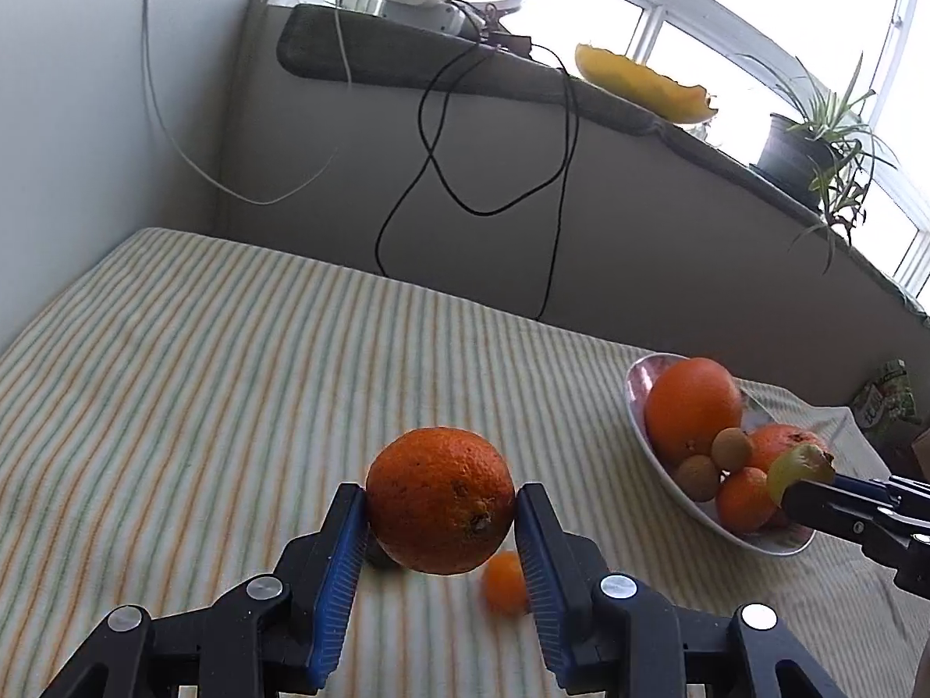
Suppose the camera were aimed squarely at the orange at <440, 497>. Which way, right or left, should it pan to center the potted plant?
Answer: right
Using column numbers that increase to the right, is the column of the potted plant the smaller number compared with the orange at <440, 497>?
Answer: no
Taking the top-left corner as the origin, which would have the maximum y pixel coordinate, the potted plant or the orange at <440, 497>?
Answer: the orange
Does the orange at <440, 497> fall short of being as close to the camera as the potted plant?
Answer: no
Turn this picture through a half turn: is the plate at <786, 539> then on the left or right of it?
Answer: left
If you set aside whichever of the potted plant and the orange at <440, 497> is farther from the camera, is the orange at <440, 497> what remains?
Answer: yes
